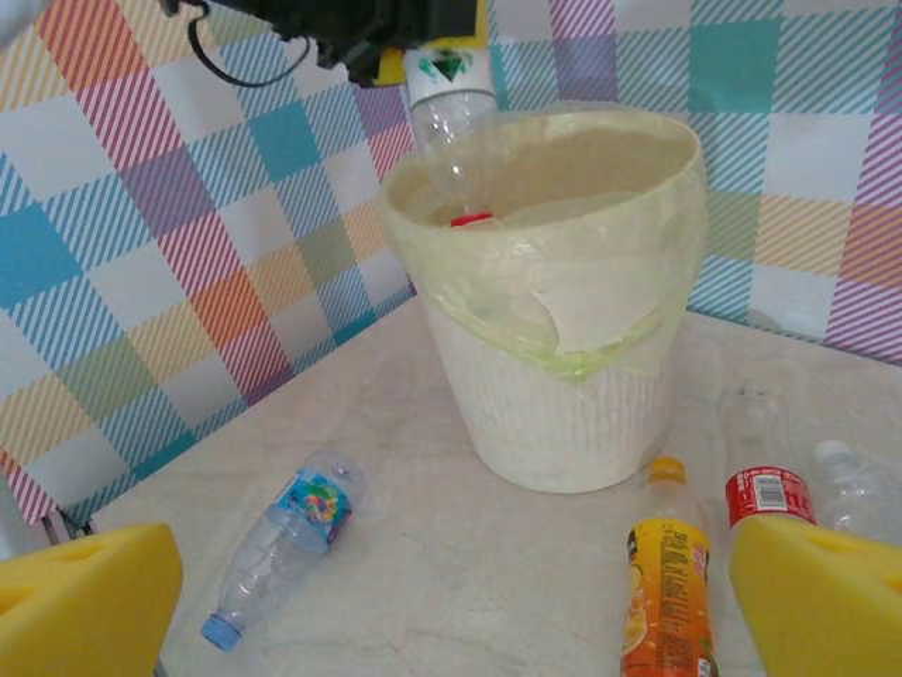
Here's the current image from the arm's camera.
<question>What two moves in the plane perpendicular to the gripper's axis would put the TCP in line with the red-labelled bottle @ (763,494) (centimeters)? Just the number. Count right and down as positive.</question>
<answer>(+24.9, +22.8)</answer>
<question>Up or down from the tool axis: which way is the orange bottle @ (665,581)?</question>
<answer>down</answer>
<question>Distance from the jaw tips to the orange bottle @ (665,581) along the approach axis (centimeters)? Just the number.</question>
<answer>21.1</answer>
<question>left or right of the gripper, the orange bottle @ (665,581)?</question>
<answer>right</answer>
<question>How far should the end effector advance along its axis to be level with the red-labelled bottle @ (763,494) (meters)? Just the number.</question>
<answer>0.269</answer>
